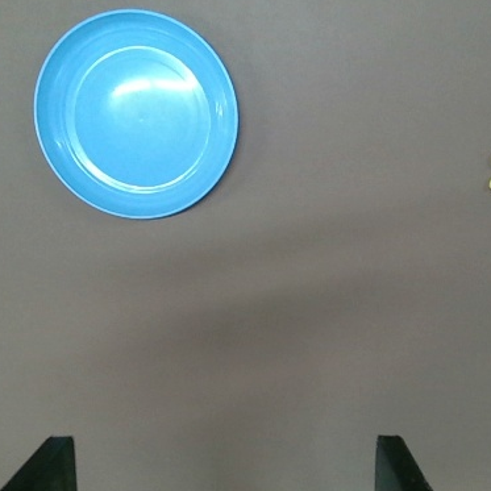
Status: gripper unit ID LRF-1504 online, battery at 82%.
Prompt: Would you say the blue plate at [136, 113] is left or right of the gripper?
Response: It's left for the blue plate at [136, 113].

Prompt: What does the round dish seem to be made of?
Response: Shiny plastic, it seems

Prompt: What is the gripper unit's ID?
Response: The gripper unit's ID is LRF-1504.

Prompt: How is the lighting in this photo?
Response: Soft and somewhat dim, with faint shadows

Prompt: If the gripper moves 20 cm in the direction it points, is it still short of the blue plate at [136, 113], or not? Write 1 for yes and 0 for no.
Response: 1

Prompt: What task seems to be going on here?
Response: Possibly a tabletop pick-and-place task

